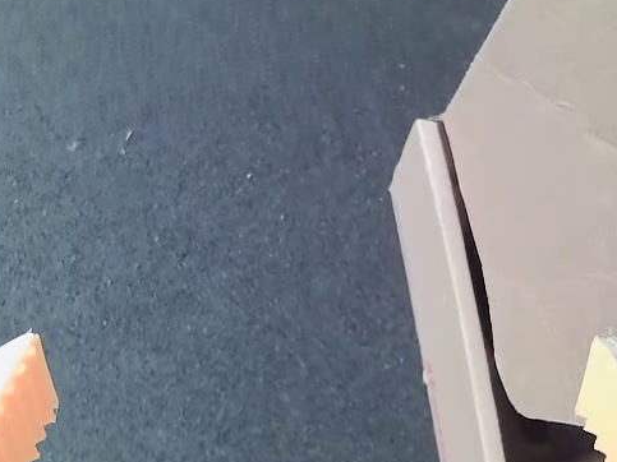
Q1. what is distance of pixel (340, 319) to the camera
Answer in cm. Just the number.
A1. 27.9

Q2. farther from camera: pixel (520, 345) or pixel (15, 126)?
A2. pixel (15, 126)

Q3. How far away from the viewer does pixel (482, 149) sit? Answer in cm. Just the number.
A3. 17.8

Q4. How far is pixel (530, 449) from me, looking through this camera? Answer in cm. Just the number.
A4. 18.8

Q5. Camera-to-pixel (253, 452) range? Answer in cm. Just the number.
A5. 27.0

Q6. What's the distance from my viewpoint to pixel (33, 189)? Answer in cm. Just the number.
A6. 29.0

Q7. Measure the straight-line distance from pixel (33, 189) to pixel (530, 449). Answer in cm. Just the number.
A7. 22.7

Q8. How far is pixel (340, 319) to pixel (253, 452)? Answer in cm. Just the number.
A8. 6.4

